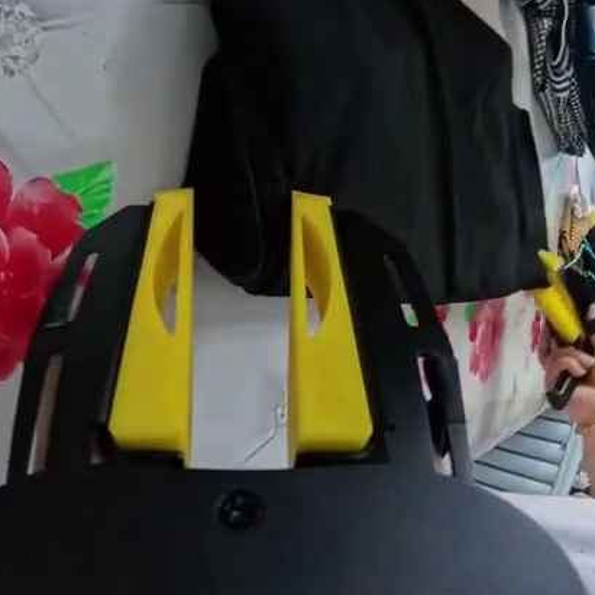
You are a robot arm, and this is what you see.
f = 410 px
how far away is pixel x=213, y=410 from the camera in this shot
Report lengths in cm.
~21 centimeters

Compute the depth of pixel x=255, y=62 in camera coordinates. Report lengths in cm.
~16 centimeters

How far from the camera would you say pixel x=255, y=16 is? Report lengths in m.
~0.15 meters

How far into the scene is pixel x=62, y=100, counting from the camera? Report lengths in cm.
~13 centimeters

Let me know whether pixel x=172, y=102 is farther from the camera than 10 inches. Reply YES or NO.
NO

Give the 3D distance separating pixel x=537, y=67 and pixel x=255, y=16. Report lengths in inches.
~28 inches

